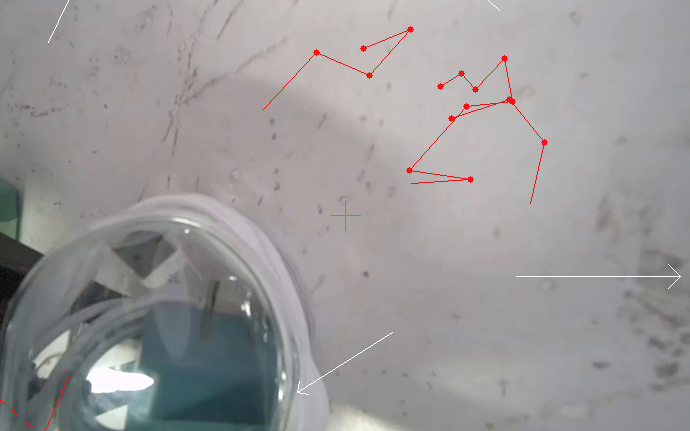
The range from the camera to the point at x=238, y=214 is 5 inches.
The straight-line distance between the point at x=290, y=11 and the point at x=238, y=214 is 2 inches.
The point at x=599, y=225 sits 4 inches from the camera.
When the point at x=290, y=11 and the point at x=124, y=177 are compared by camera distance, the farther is the point at x=124, y=177.
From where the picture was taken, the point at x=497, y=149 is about 4 inches away.
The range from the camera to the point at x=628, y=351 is 4 inches.
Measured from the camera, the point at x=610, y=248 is 4 inches away.
